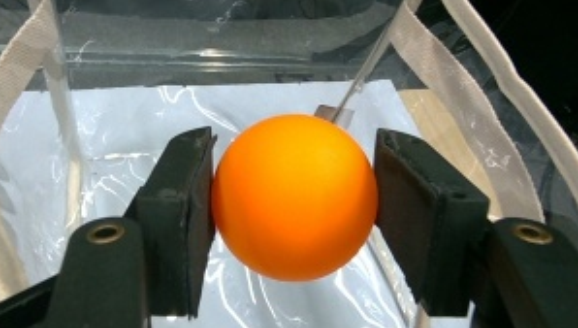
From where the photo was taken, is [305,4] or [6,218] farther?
[305,4]

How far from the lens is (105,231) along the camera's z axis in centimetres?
6.9

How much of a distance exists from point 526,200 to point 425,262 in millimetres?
167

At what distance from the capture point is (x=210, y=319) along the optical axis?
29.8 cm

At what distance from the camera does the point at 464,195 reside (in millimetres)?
76

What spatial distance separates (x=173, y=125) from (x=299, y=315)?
188mm

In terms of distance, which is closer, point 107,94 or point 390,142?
point 390,142

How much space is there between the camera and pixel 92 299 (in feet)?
0.177

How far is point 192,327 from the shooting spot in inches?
11.47

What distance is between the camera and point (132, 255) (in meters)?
0.063

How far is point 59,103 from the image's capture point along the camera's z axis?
253 mm

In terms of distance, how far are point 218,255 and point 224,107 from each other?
0.140m

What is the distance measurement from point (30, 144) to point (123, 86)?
93 mm

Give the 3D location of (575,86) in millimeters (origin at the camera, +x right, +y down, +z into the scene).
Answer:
(909, -250, 1392)

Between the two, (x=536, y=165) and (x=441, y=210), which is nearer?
(x=441, y=210)

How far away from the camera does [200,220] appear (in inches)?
3.38

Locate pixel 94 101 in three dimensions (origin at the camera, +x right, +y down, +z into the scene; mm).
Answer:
(-172, -55, 356)
